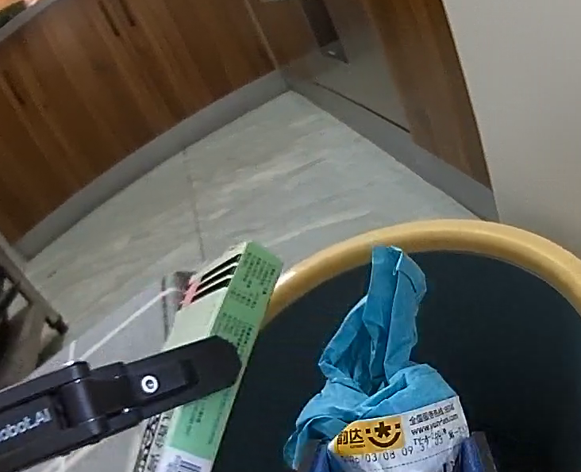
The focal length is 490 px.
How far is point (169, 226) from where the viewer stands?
1.264m

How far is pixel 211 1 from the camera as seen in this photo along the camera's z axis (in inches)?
61.90

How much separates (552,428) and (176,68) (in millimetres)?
1654

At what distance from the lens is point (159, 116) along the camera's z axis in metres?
1.708

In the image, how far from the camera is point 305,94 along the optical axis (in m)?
1.562

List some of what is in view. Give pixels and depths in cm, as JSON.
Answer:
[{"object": "barcode label", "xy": [389, 435], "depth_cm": 10.6}]

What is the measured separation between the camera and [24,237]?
173.3cm

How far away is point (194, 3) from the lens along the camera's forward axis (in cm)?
156.0

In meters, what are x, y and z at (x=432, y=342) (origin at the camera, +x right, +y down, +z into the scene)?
(0.106, 0.079, 0.349)

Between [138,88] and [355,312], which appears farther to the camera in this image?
[138,88]

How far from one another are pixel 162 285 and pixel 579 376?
394mm

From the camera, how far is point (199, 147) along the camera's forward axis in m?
1.694

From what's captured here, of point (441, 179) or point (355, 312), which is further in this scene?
point (441, 179)

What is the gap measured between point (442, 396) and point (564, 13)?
0.576ft

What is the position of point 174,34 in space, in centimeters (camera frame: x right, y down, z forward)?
(-43.1, -71.2, 159.1)

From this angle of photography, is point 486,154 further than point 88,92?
No

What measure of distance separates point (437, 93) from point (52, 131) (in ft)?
4.851

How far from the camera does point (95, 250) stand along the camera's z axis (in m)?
1.424
